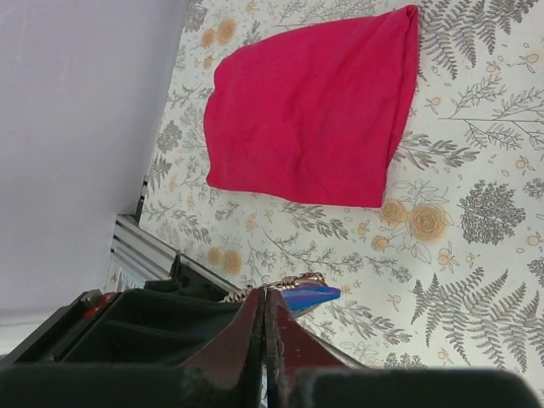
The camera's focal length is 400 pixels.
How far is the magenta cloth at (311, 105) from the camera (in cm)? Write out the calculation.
Physical span ≈ 22.1 cm
Endpoints: (311, 26), (311, 203)
Span in pixels = 203 − 26 = 177 px
Depth = focal length × physical span / span in pixels = 400 × 22.1 / 177 = 49.9 cm
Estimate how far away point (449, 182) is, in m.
0.41
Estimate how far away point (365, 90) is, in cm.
44.7
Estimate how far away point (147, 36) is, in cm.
70.2
